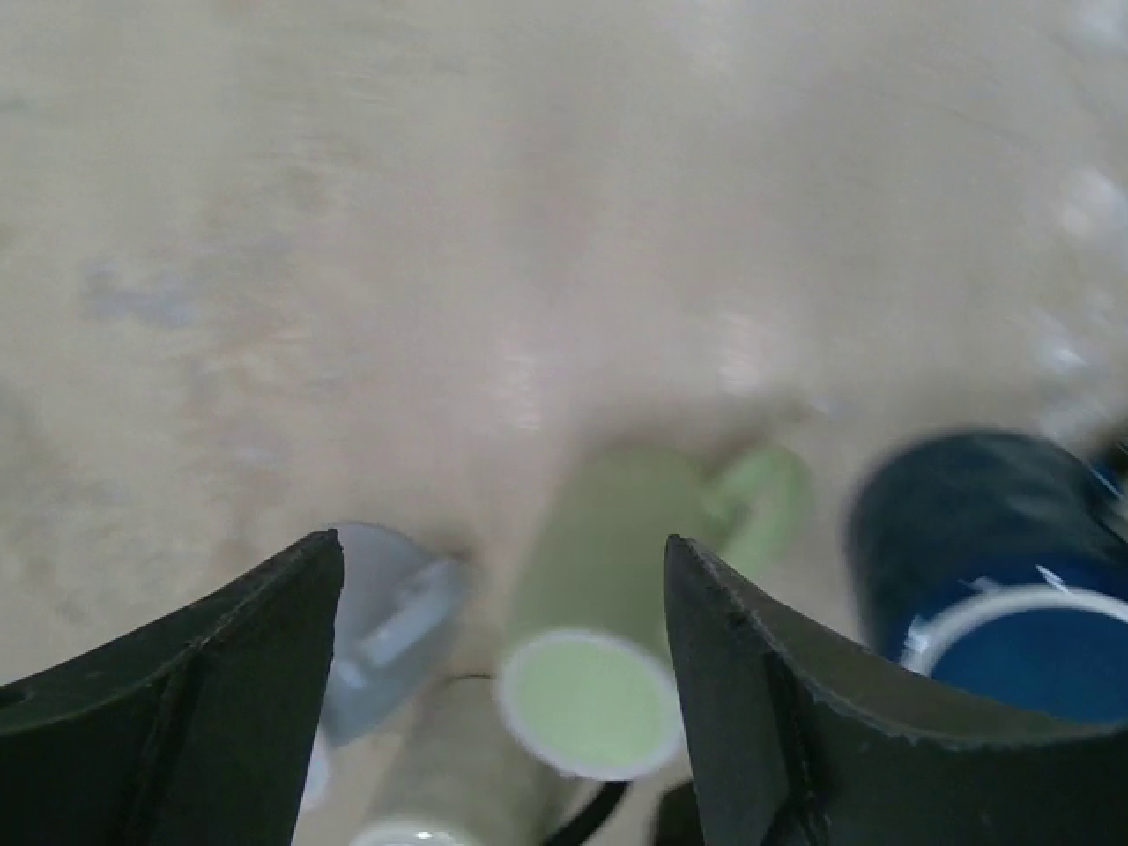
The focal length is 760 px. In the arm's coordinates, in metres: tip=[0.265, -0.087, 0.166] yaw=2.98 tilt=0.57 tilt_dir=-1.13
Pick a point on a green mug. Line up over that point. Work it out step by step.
Green mug: at (586, 691)
Spot straight below the gripper: (660, 353)
Gap right in the picture ≈ 0.003 m
Gap up in the picture ≈ -0.075 m
Picture right, in the arm's axes = (cos(yaw), sin(yaw)) = (cos(2.98), sin(2.98)) = (-0.987, 0.161)
Picture up, in the arm's axes = (-sin(yaw), cos(yaw)) = (-0.161, -0.987)
Move = gap right * picture right + gap up * picture up = 0.003 * (-0.987, 0.161) + (-0.075) * (-0.161, -0.987) = (0.009, 0.075) m
Target = tip + move = (0.265, -0.087) + (0.009, 0.075) = (0.274, -0.012) m
Distance to move = sqrt(0.009^2 + 0.075^2) = 0.076 m
Lined up to begin with (within 0.02 m)? 0.076 >= 0.02, so no
